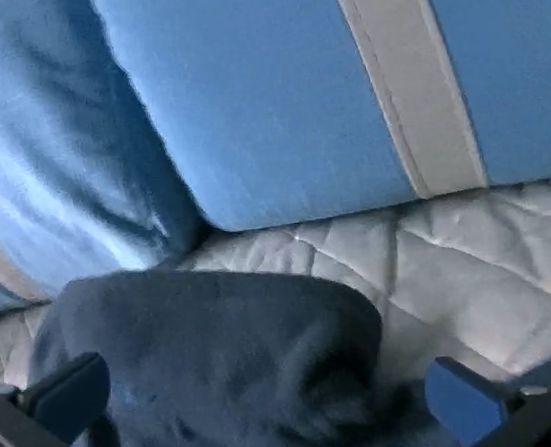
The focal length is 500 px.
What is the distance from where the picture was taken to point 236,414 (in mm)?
215

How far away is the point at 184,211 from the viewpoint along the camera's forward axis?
364mm

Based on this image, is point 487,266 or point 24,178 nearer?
point 487,266

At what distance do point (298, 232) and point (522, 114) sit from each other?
174mm

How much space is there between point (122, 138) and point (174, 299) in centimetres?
14.1

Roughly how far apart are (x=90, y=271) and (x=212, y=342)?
0.184 metres

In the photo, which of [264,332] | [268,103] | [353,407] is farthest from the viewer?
[268,103]

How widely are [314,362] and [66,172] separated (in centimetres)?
23.2

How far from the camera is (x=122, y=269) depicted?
0.366 meters

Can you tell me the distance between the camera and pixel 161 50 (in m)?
0.296

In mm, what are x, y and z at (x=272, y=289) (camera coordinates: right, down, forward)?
(-1, 31, 238)

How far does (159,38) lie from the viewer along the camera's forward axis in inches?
11.50

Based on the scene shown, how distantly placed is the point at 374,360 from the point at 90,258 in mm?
241

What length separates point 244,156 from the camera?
12.37 inches

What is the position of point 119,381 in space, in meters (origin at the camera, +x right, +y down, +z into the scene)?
(-0.084, 0.084, 0.250)

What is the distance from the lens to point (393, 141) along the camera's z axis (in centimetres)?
27.1

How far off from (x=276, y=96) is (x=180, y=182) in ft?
0.370

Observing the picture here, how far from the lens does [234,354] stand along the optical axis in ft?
0.760

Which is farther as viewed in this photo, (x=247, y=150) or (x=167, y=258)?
(x=167, y=258)

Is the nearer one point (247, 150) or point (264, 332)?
point (264, 332)

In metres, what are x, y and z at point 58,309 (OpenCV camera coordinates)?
(-0.128, 0.050, 0.273)

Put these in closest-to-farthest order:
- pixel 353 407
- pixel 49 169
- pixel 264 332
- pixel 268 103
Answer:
pixel 353 407 → pixel 264 332 → pixel 268 103 → pixel 49 169

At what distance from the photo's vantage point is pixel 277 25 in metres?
0.260
